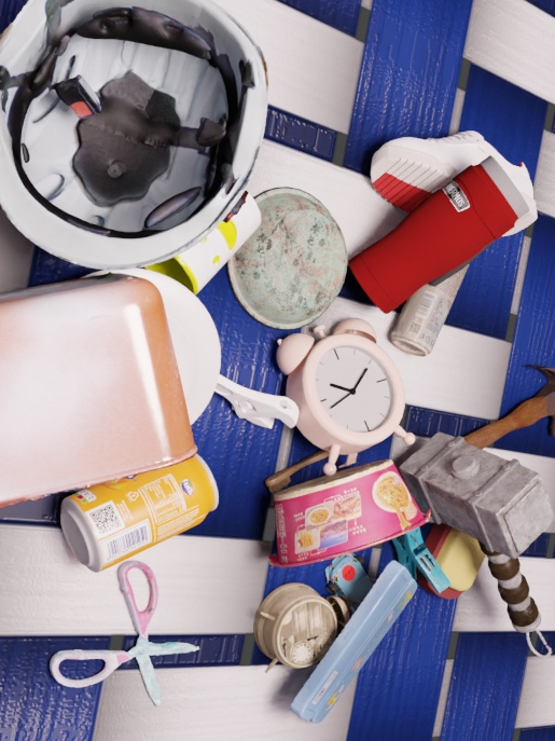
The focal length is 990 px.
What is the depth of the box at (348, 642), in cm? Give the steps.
Edge pixels: (407, 569), (304, 719)
True size ≈ 21.4 cm
Apparent size = √((407 − 304)² + (719 − 569)²) = 182 px
Depth = focal length × true size ÷ apparent size = 990 × 21.4 ÷ 182 = 116.4 cm
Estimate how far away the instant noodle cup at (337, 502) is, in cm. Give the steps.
Edge pixels: (270, 559), (427, 516)
True size ≈ 18.0 cm
Apparent size = √((427 − 270)² + (559 − 516)²) = 163 px
Depth = focal length × true size ÷ apparent size = 990 × 18.0 ÷ 163 = 109.3 cm
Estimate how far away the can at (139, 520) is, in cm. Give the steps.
Edge pixels: (65, 540), (215, 480)
True size ≈ 16.1 cm
Apparent size = √((215 − 65)² + (540 − 480)²) = 162 px
Depth = focal length × true size ÷ apparent size = 990 × 16.1 ÷ 162 = 98.4 cm
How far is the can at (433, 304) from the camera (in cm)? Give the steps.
Edge pixels: (466, 264), (423, 356)
True size ≈ 12.4 cm
Apparent size = √((466 − 423)² + (356 − 264)²) = 102 px
Depth = focal length × true size ÷ apparent size = 990 × 12.4 ÷ 102 = 120.4 cm
